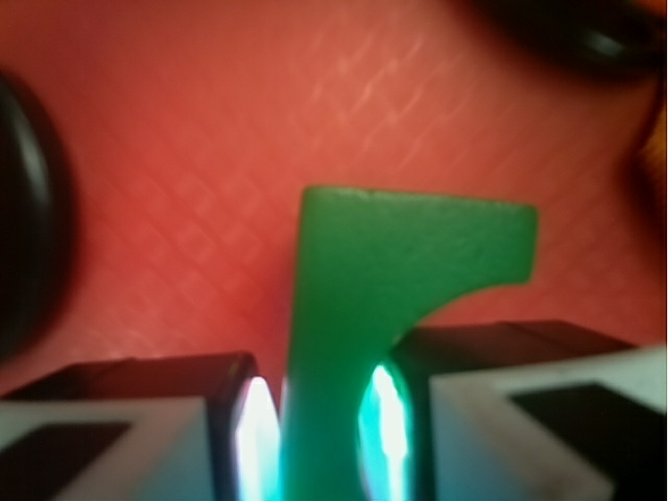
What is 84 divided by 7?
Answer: It's 12
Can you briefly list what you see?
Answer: A green block, black rounded objects, a red textured surface and gripper fingers
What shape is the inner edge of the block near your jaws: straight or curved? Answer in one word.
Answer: Curved
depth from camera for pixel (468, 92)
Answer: approx. 7.7cm
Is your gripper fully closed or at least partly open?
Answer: At least partly open
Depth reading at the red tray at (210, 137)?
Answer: approx. 7.8cm
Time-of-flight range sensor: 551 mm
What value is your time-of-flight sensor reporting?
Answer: 551 mm
